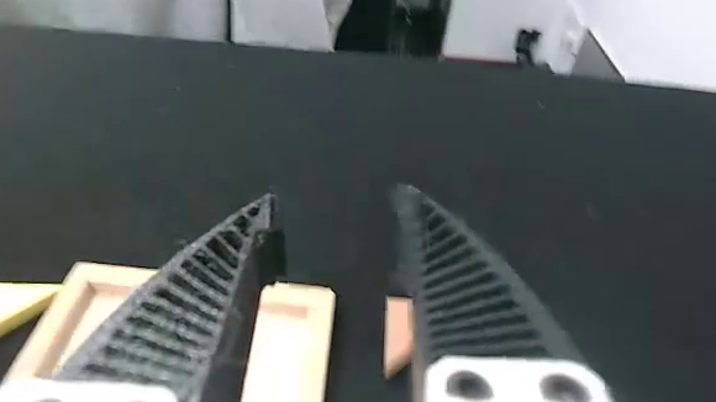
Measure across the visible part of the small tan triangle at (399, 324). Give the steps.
True span ≈ 3.3 cm
Endpoints: (398, 372), (400, 298)
Apparent span = √((400 - 398)² + (372 - 298)²) = 74 px
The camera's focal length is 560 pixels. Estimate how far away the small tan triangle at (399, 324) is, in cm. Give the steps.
Distance = focal length · true span / apparent span = 560 · 3.3 / 74 = 25.0 cm
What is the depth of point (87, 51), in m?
0.466
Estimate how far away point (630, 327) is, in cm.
24.6
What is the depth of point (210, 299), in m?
0.094
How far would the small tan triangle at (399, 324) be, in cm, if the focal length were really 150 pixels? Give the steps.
Distance = focal length · true span / apparent span = 150 · 3.3 / 74 = 6.7 cm
